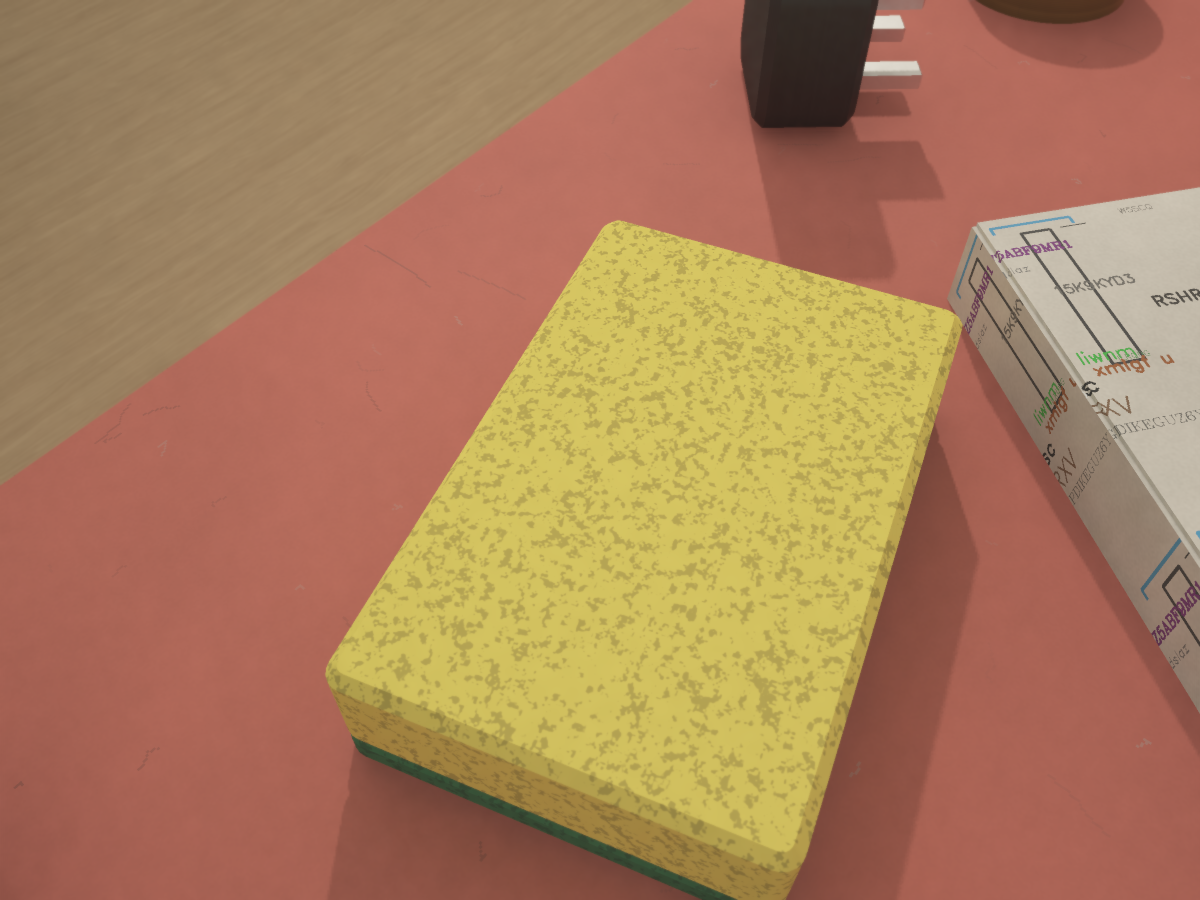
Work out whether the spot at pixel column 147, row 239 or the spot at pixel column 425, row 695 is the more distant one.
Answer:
Between the spot at pixel column 147, row 239 and the spot at pixel column 425, row 695, the object deeper in the scene is the spot at pixel column 147, row 239.
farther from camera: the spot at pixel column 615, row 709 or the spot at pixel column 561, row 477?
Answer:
Of the pair the spot at pixel column 615, row 709 and the spot at pixel column 561, row 477, the one farther out is the spot at pixel column 561, row 477.
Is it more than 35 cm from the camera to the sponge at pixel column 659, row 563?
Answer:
Nope
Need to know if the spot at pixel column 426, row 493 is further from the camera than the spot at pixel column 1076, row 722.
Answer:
Yep
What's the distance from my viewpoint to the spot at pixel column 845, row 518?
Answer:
The distance between the lens and the spot at pixel column 845, row 518 is 17.8 cm.
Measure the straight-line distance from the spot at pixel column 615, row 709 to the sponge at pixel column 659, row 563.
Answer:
A straight line from the spot at pixel column 615, row 709 to the sponge at pixel column 659, row 563 would be 2.6 cm long.
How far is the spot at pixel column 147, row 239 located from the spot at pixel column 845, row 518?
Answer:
The 3D distance between the spot at pixel column 147, row 239 and the spot at pixel column 845, row 518 comes to 164.1 cm.
